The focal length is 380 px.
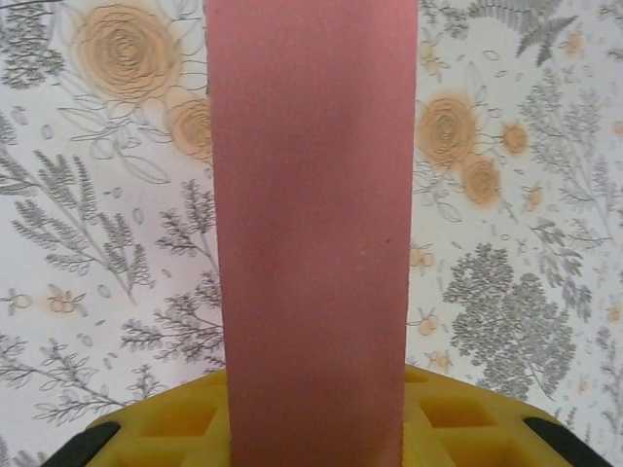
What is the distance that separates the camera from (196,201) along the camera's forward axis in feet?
0.587

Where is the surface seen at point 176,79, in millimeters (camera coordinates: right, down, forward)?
(-62, -69, 169)

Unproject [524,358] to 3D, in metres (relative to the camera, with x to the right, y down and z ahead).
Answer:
(0.157, 0.094, 0.281)

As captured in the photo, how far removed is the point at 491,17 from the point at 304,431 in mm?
259

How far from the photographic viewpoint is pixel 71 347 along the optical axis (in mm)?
167

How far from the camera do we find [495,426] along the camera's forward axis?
0.060 metres

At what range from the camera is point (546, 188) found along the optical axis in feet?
0.874

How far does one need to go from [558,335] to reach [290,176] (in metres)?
0.321

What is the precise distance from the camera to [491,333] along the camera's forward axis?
264mm

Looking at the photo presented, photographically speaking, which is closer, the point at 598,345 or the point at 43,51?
the point at 43,51

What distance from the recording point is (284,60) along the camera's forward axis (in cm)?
5.0

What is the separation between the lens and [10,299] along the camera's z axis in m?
0.156

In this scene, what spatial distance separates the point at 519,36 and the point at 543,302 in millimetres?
186

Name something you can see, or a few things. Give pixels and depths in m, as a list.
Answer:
- paper box (311, 224): 0.054 m

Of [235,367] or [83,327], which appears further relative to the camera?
[83,327]

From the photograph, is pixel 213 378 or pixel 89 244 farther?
pixel 89 244

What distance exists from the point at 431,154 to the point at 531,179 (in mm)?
88

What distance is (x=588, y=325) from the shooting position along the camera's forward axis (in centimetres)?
30.6
